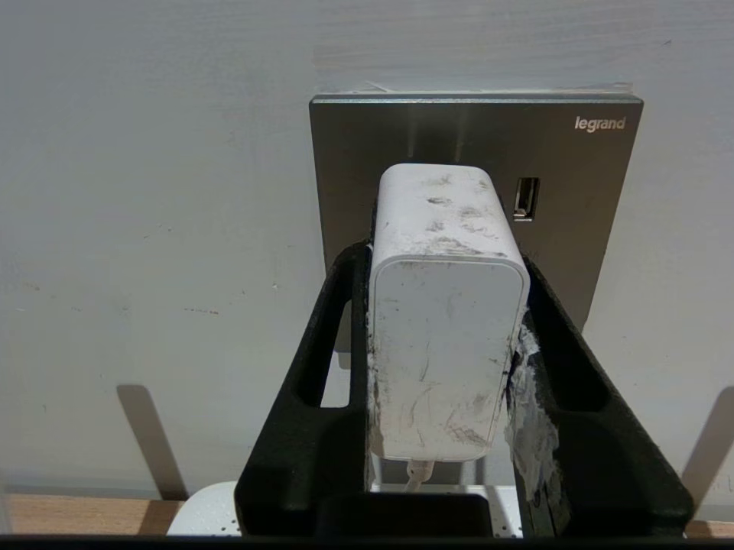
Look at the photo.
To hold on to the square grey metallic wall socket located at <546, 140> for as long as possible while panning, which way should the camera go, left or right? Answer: right
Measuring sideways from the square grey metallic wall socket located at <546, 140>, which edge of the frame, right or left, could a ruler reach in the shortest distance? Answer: right
